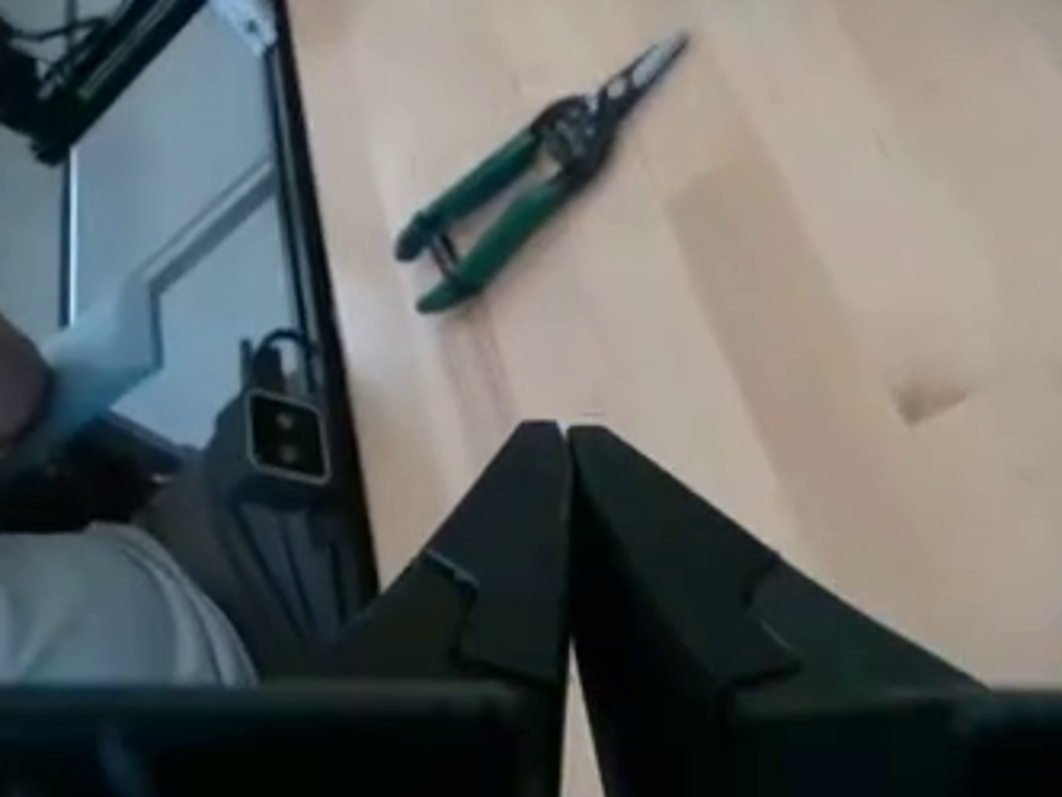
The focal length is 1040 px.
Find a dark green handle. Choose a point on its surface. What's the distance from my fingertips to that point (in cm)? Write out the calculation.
Where the fingertips would meet: pixel (576, 470), depth ≈ 10.9 cm
Dark green handle: pixel (538, 203), depth ≈ 45.8 cm
Ahead = object depth - fingertip depth = 45.8 - 10.9 = 34.9 cm
Right of the fingertips ≈ 1.7 cm
Down from the fingertips ≈ -5.8 cm
Total distance = sqrt(ahead^2 + right^2 + down^2) = sqrt(34.9^2 + 1.7^2 + (-5.8)^2) = 35.4 cm
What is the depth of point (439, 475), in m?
0.459
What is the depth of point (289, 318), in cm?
57.4
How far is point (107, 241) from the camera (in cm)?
275.5
